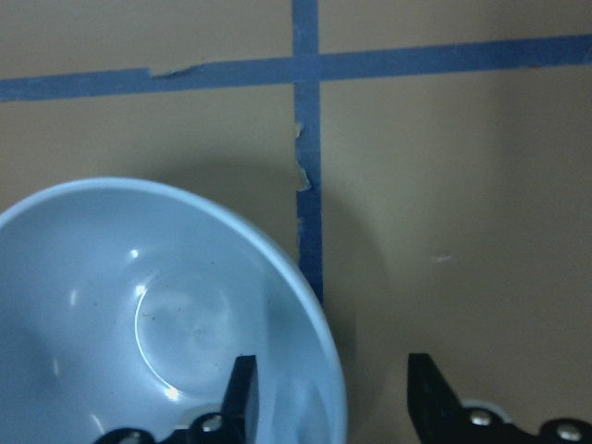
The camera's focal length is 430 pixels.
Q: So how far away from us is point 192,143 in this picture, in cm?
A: about 17 centimeters
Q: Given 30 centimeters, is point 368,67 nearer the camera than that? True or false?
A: true
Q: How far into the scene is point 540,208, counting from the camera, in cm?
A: about 16 centimeters
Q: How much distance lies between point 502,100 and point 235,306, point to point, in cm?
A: about 12 centimeters
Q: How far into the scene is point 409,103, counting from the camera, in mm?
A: about 159 millimeters
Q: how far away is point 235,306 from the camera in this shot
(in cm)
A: about 17 centimeters
